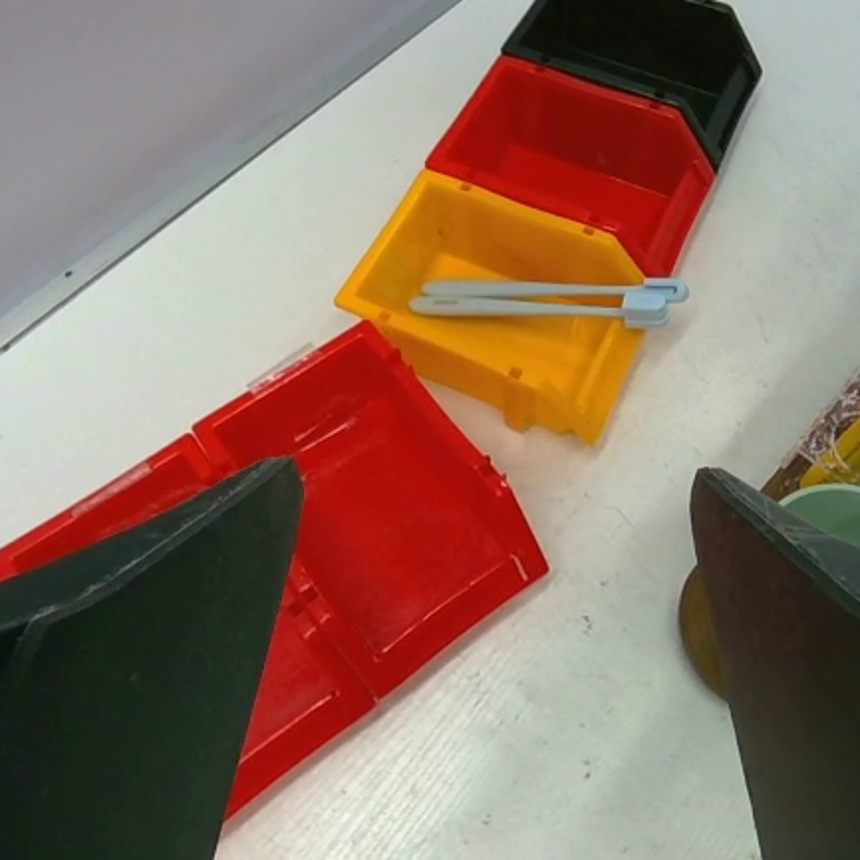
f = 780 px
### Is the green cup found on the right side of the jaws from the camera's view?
Yes.

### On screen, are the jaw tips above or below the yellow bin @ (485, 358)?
Below.

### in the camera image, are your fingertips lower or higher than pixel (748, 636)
Higher.

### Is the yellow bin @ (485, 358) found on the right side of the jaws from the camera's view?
No.

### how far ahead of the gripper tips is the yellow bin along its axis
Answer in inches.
8.9

